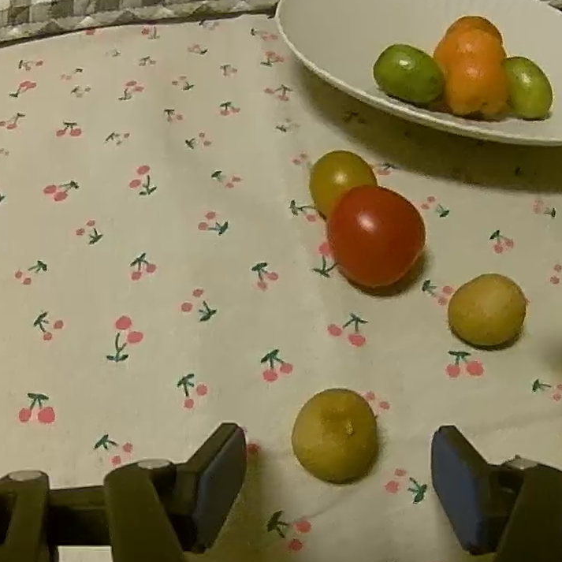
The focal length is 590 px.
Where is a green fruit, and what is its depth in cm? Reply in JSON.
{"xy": [407, 73], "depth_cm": 26.7}
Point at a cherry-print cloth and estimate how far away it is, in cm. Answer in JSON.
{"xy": [61, 255], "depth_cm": 22.1}
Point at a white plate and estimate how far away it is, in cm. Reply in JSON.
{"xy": [337, 16], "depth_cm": 32.6}
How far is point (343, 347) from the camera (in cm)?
20.8
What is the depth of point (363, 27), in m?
0.335
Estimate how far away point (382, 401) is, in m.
0.197
